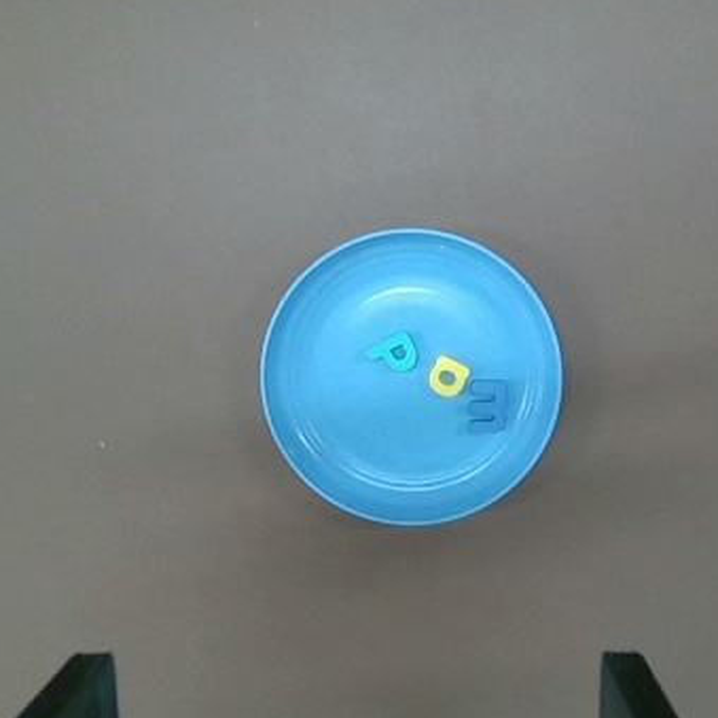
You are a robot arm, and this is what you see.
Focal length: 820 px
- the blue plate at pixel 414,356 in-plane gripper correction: right: 0.010 meters, up: 0.031 meters
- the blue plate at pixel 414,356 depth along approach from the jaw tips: 0.390 meters
